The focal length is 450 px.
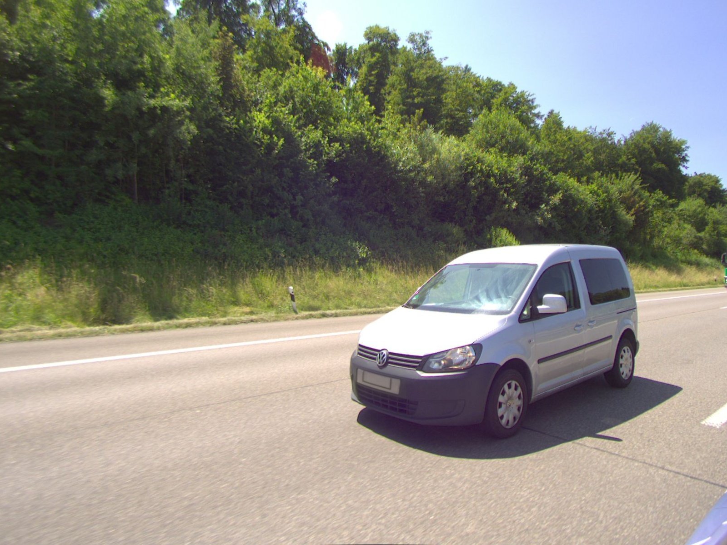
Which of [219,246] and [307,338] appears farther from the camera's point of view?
[219,246]

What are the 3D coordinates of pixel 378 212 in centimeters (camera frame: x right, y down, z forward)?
(92, -354, 2745)

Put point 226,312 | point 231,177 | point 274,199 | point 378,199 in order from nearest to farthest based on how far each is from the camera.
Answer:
point 226,312, point 231,177, point 274,199, point 378,199

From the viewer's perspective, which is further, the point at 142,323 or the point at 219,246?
the point at 219,246

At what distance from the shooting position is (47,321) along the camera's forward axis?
40.0 feet

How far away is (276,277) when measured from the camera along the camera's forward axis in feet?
59.7

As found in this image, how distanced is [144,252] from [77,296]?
3.32 metres

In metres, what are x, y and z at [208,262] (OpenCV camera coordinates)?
(-5.95, -0.35, 17.51)

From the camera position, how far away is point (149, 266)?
1598cm

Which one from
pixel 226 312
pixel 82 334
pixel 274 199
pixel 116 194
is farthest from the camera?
pixel 274 199

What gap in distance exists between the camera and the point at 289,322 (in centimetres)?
1290

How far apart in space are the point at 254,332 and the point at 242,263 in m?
8.01

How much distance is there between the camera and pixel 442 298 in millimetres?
5652

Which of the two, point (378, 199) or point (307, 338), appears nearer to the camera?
point (307, 338)

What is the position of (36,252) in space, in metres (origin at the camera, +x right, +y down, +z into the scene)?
(-10.22, -0.59, 14.49)

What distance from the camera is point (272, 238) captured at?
2023 centimetres

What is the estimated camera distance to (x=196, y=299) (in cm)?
1514

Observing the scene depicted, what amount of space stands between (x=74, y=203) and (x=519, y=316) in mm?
18975

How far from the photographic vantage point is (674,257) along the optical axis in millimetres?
55853

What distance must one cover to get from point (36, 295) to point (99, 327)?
290 centimetres

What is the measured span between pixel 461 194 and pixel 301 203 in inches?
550

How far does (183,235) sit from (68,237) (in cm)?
377

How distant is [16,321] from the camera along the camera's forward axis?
11835 millimetres
